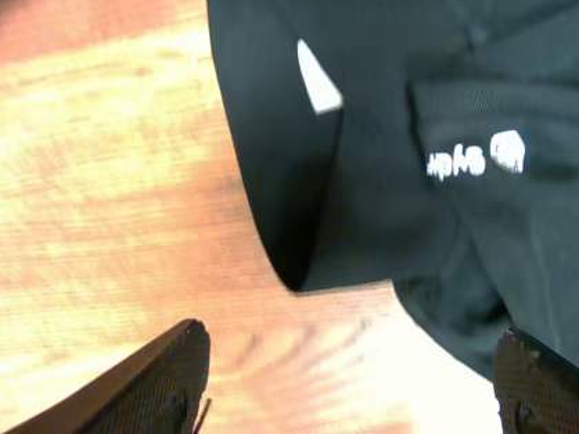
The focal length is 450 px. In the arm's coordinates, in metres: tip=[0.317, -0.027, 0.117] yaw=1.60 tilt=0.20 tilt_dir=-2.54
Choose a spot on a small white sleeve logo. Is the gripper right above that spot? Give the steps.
Small white sleeve logo: pixel (506, 147)
Going straight down, the gripper lands at: (382, 183)
Gap right in the picture ~ 0.055 m
Gap up in the picture ~ 0.019 m
Picture right, in the arm's axes = (cos(yaw), sin(yaw)) = (cos(1.60), sin(1.60)) = (-0.029, 1.000)
Picture up, in the arm's axes = (-sin(yaw), cos(yaw)) = (-1.000, -0.029)
Move = gap right * picture right + gap up * picture up = 0.055 * (-0.029, 1.000) + 0.019 * (-1.000, -0.029) = (-0.021, 0.054) m
New position = tip + move = (0.317, -0.027) + (-0.021, 0.054) = (0.296, 0.027) m
Distance to move = sqrt((-0.021)**2 + 0.054**2) = 0.058 m
Lined up (within 0.02 m)? 0.058 >= 0.02, so no
